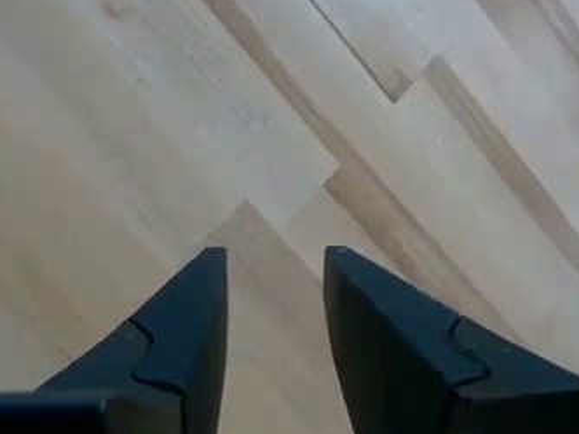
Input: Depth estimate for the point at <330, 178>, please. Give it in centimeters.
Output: 24.5
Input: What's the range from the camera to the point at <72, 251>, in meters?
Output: 0.190
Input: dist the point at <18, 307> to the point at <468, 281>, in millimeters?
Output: 196
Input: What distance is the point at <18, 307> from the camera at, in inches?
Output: 7.1
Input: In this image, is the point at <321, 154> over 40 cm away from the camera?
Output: no
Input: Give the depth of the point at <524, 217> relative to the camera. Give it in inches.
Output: 11.8
